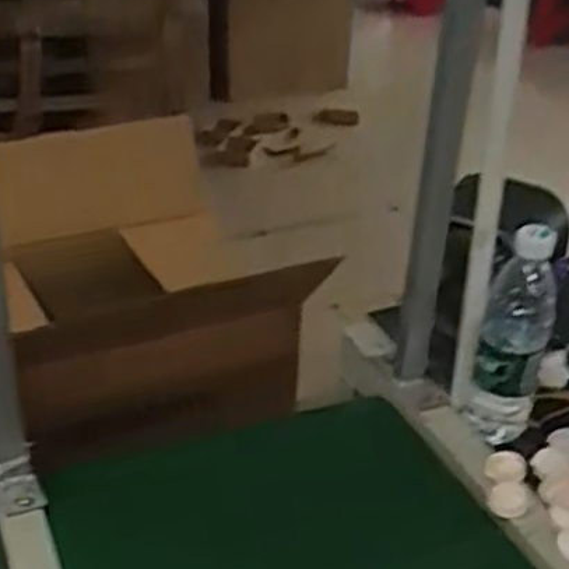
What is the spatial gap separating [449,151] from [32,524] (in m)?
0.55

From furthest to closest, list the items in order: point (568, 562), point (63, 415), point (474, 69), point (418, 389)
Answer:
point (63, 415), point (418, 389), point (474, 69), point (568, 562)

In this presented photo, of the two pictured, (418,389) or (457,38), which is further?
(418,389)

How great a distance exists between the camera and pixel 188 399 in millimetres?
1383

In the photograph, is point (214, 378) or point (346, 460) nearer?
point (346, 460)

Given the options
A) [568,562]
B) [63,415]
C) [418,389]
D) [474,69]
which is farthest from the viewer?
[63,415]

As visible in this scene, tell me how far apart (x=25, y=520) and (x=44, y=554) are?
0.05 m

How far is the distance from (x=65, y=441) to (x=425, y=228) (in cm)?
59.4

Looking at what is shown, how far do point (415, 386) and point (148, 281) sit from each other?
514 mm

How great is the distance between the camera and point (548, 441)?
3.203ft

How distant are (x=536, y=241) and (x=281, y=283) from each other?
44.9 cm

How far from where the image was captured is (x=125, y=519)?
93.4 centimetres

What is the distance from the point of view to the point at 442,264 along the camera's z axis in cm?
104.5

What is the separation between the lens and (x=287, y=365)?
1403mm

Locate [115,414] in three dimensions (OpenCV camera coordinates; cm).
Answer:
(-24.2, 18.6, 130.9)

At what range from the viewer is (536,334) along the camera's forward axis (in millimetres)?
931

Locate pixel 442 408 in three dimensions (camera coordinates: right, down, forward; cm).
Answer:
(17.3, 13.7, 103.0)

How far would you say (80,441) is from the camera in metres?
1.29

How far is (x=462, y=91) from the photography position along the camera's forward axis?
93.9 centimetres

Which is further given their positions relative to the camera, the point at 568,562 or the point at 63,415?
the point at 63,415

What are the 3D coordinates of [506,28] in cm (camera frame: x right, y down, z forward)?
(19.3, -22.2, 85.4)

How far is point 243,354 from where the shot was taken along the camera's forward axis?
134.4 centimetres

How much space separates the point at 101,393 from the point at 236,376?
0.20 metres
